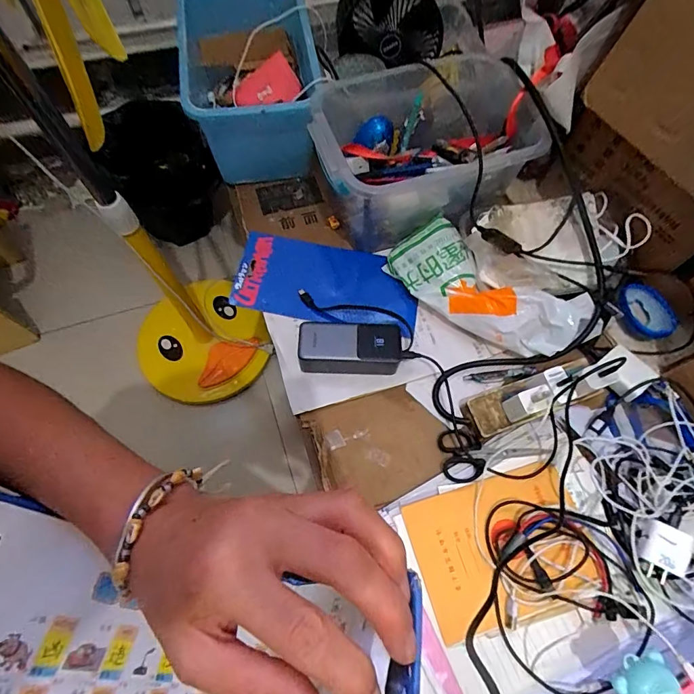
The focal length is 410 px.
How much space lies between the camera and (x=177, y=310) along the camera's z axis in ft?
3.19

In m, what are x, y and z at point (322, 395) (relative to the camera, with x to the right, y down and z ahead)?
(-0.032, 0.062, 0.530)

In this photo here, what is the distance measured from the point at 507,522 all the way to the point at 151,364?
85.4 cm

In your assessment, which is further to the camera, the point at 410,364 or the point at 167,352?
the point at 167,352

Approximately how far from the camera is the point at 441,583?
1.399 feet

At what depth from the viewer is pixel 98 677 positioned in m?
0.26

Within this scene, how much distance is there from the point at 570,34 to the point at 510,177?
20.1 cm

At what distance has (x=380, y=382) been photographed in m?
0.54

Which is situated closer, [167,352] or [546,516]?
[546,516]

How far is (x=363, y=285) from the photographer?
591 mm

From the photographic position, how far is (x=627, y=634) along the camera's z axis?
429 millimetres

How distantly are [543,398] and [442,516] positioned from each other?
172 mm

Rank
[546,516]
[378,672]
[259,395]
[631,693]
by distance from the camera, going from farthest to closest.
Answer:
1. [259,395]
2. [546,516]
3. [631,693]
4. [378,672]

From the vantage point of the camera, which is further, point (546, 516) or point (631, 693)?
point (546, 516)

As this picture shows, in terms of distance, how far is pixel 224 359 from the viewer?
3.126 ft

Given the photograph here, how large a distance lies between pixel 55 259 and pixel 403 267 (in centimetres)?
139.5

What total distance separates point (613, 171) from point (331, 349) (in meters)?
0.45

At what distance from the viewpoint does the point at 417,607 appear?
0.17 m

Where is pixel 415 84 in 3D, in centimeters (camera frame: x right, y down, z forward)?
(10.0, -38.5, 60.5)

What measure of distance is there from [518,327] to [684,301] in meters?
0.24

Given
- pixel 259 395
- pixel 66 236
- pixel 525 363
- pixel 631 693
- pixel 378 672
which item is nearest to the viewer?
pixel 378 672

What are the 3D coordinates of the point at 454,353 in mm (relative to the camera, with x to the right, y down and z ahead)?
(146, 9, 560)

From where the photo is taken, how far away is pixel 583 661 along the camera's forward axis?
41.7cm
